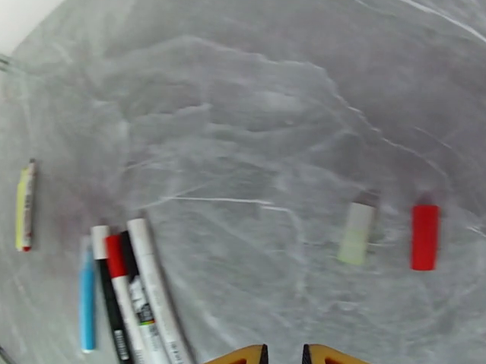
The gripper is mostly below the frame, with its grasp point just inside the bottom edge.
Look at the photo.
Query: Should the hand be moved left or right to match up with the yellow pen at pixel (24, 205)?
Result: Left.
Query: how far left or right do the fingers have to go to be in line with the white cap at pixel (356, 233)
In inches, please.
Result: 1.7 in right, approximately.
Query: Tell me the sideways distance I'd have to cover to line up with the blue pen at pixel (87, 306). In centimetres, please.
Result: Should be 20.5 cm left.
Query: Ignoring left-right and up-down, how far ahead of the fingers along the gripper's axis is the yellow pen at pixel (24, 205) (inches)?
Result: Approx. 9.1 in.
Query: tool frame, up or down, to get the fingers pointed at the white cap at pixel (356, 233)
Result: To aim directly at the white cap at pixel (356, 233), the end effector must shift, in its own frame, down.
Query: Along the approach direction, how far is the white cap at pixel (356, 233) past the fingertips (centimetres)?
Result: 10.8 cm forward.
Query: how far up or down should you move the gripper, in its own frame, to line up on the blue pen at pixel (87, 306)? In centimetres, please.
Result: The TCP, moving up or down in the tool frame to center on the blue pen at pixel (87, 306), needs to go 14.0 cm down.
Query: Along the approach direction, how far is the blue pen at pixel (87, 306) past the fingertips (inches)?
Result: Around 5.1 in to go.
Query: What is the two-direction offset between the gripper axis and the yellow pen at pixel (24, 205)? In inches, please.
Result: Move the gripper 14.3 in left and 3.0 in down.
